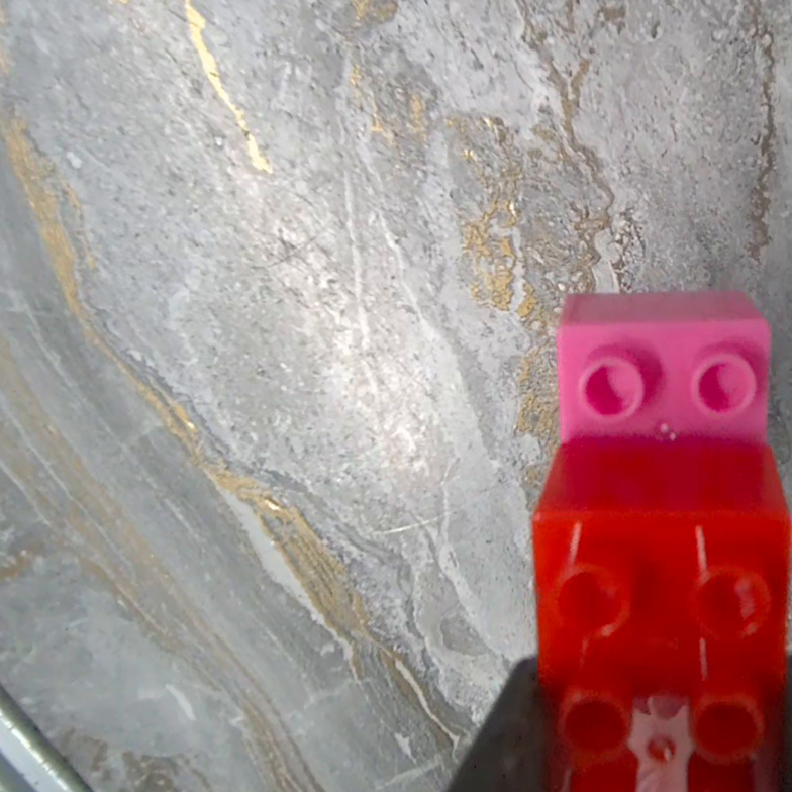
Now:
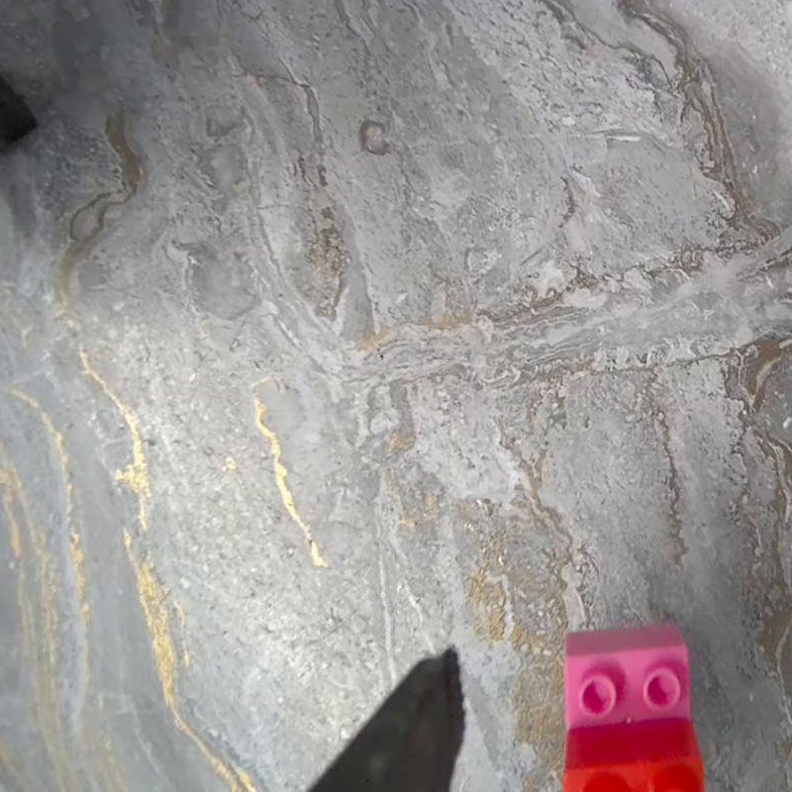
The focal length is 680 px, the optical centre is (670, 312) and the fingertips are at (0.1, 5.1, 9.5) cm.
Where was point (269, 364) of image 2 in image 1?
out of view
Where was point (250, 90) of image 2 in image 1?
out of view
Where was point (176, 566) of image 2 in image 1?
[58, 133]
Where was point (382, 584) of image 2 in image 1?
[349, 210]
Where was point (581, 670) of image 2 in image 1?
[587, 347]
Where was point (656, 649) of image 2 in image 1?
[717, 324]
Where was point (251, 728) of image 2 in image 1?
[183, 358]
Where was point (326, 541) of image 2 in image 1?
[269, 138]
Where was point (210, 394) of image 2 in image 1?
out of view
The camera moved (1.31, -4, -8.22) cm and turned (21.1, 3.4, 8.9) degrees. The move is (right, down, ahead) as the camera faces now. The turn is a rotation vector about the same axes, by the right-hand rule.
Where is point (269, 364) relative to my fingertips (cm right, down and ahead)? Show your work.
In image 1: out of view, so can't triangulate
Depth by eye ≈ 25.5 cm
Right of the camera ≈ -15.0 cm
Down from the camera ≈ 1.8 cm
Offset = (right, down, depth) − fingertips = (-15.0, 1.8, 25.5) − (0.1, 5.1, 9.5) = (-15.1, -3.3, 16.0) cm
Between the fingers? no
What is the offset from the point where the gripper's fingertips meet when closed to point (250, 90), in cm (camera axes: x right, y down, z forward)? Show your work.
In image 1: out of view, so can't triangulate
Depth by eye ≈ 26.3 cm
Right of the camera ≈ -16.3 cm
Down from the camera ≈ -8.0 cm
Offset = (right, down, depth) − fingertips = (-16.3, -8.0, 26.3) − (0.1, 5.1, 9.5) = (-16.4, -13.1, 16.8) cm
Between the fingers? no
